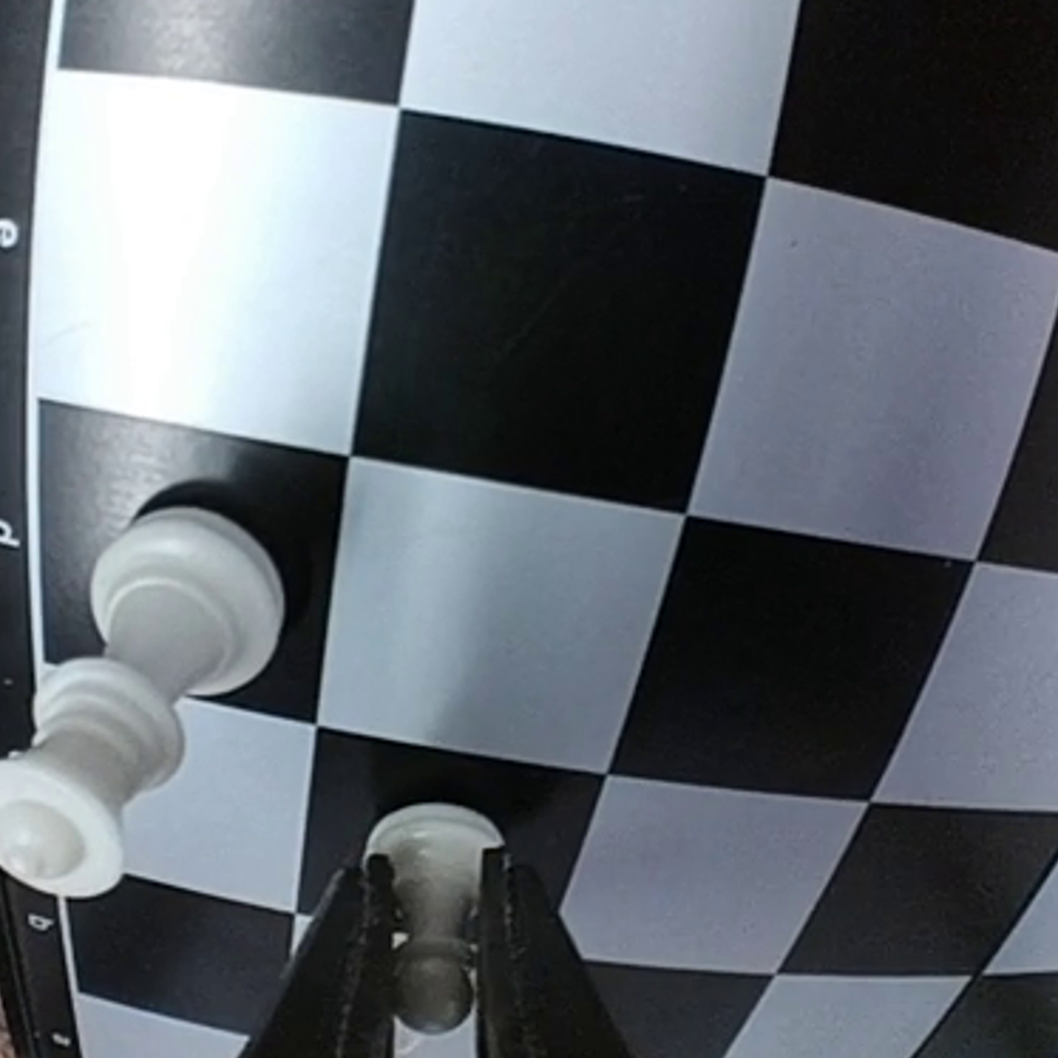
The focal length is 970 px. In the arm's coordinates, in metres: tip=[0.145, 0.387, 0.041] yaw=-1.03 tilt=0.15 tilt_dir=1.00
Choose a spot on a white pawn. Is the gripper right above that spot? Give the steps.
White pawn: at (438, 860)
Spot straight below the gripper: (436, 906)
Gap right in the picture ≈ -0.001 m
Gap up in the picture ≈ 0.005 m
Picture right, in the arm's axes = (cos(yaw), sin(yaw)) = (cos(-1.03), sin(-1.03)) = (0.515, -0.857)
Picture up, in the arm's axes = (-sin(yaw), cos(yaw)) = (0.857, 0.515)
Move = gap right · picture right + gap up · picture up = -0.001 · (0.515, -0.857) + 0.005 · (0.857, 0.515) = (0.004, 0.003) m
Target = tip + move = (0.145, 0.387) + (0.004, 0.003) = (0.149, 0.390) m
Distance to move = √(0.004² + 0.003²) = 0.005 m
Lined up (within 0.02 m)? 0.005 < 0.02, so yes
